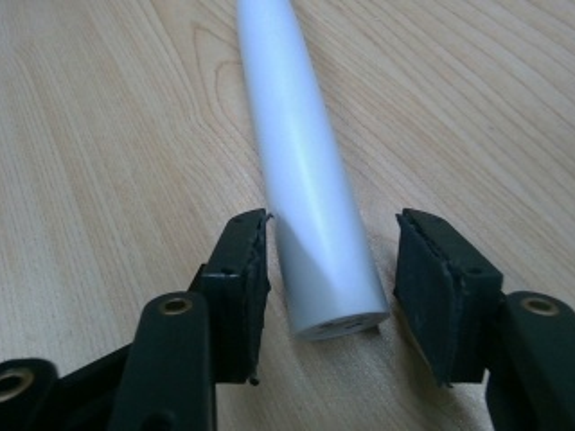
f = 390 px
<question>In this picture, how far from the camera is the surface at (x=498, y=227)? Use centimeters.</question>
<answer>11.8 centimeters</answer>
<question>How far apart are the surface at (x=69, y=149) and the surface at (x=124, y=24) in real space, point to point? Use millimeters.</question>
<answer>71 millimeters</answer>
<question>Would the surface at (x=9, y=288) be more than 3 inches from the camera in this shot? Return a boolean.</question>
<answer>true</answer>
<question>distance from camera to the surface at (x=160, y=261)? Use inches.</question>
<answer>5.0 inches</answer>
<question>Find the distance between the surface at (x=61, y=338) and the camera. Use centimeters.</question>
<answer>12.0 centimeters</answer>
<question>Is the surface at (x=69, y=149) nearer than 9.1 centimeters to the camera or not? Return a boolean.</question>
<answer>false</answer>
